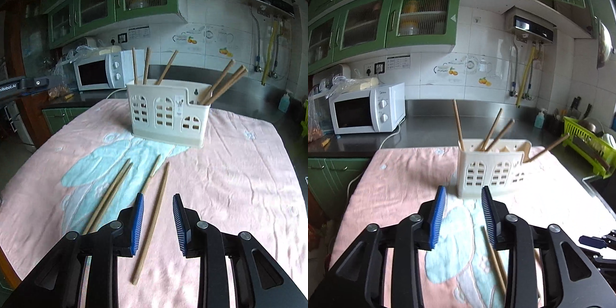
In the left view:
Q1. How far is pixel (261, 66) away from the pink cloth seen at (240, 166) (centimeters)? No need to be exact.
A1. Just about 94 cm.

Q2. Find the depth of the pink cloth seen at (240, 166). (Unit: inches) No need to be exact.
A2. Approximately 11 in.

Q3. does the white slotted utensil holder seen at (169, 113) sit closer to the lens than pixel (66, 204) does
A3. No.

